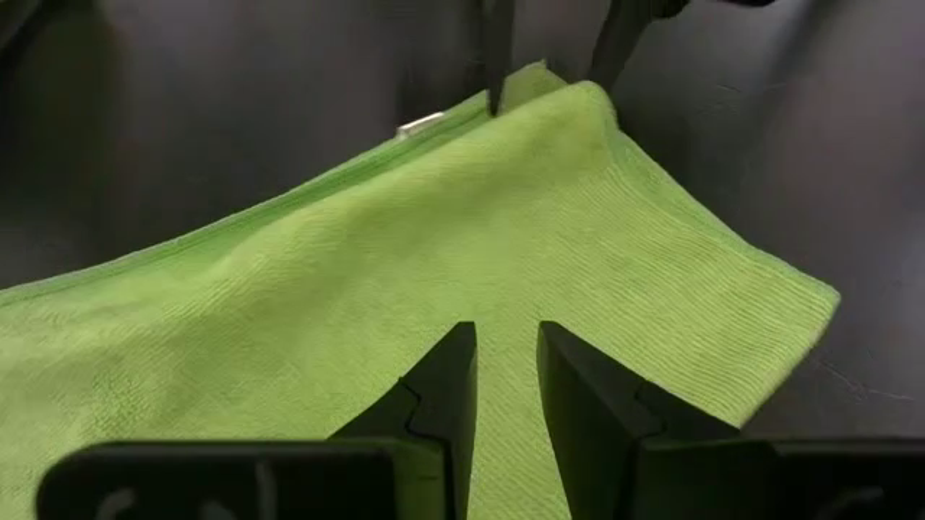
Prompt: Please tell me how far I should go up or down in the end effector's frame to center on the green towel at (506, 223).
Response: up: 5 mm

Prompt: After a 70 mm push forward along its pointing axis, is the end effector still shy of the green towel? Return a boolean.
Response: true

